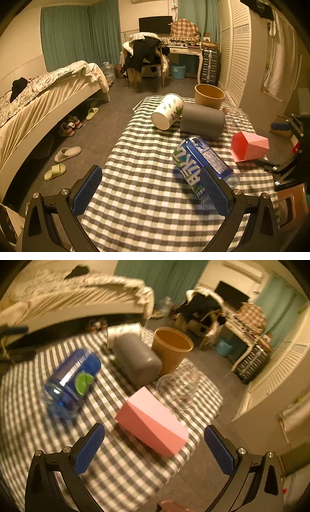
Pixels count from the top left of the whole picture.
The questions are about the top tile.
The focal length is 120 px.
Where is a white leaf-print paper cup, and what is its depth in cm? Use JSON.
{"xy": [167, 113], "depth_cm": 27.0}
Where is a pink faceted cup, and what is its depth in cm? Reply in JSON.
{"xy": [248, 146], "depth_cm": 17.3}
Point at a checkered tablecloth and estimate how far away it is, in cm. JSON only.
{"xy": [147, 186], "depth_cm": 19.6}
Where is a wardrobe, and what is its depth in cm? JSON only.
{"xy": [238, 58], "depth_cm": 97.8}
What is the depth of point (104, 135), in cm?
107.3
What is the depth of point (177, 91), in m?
1.751
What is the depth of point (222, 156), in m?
0.229
